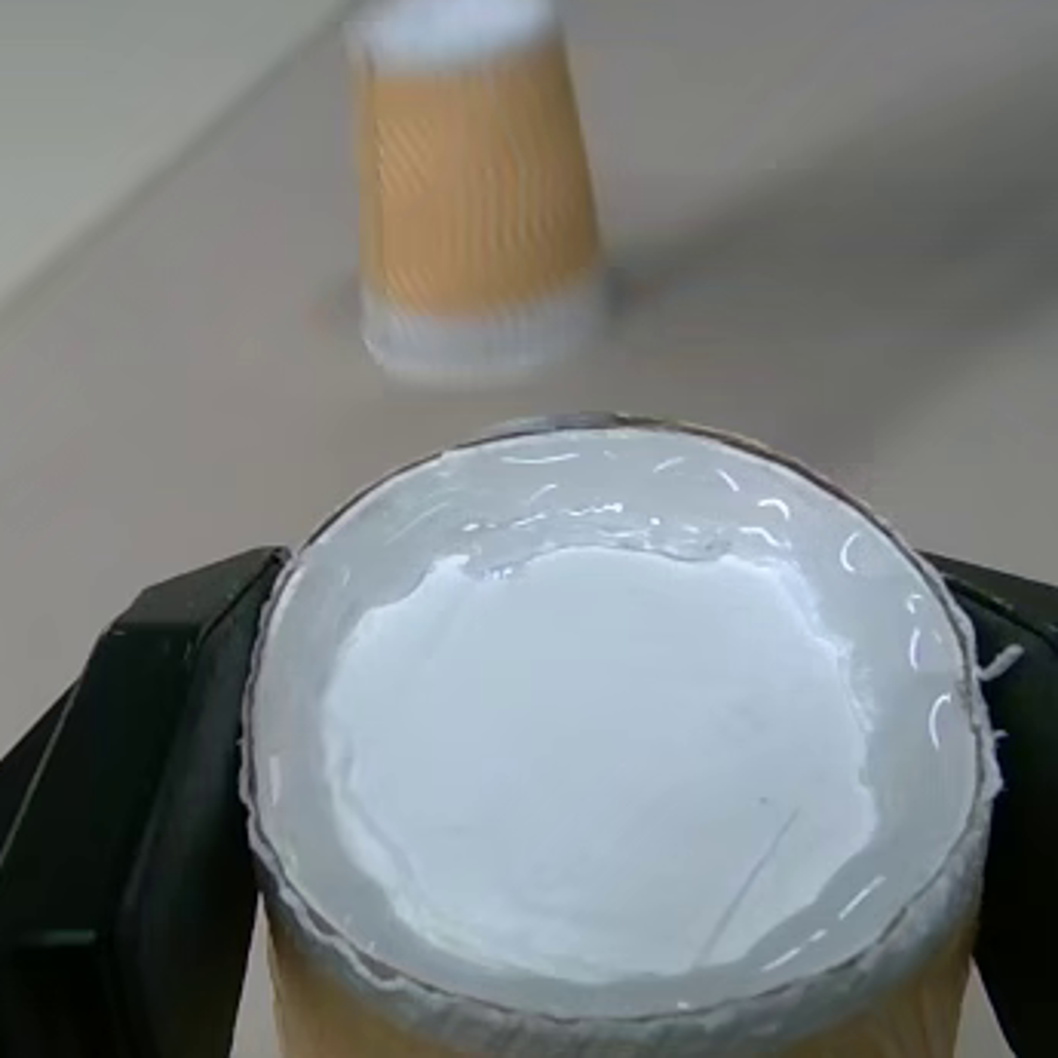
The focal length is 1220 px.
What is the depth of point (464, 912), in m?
0.070
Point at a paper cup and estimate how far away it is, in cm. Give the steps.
Pixel: (621, 780)
Edges: (251, 826), (984, 835)
Span in the image = √((984 - 251)² + (835 - 826)²) = 733 px
Real span ≈ 4.4 cm
Depth = focal length × real span / span in the image = 1220 × 4.4 / 733 = 7.3 cm
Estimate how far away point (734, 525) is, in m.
0.090
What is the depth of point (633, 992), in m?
0.065
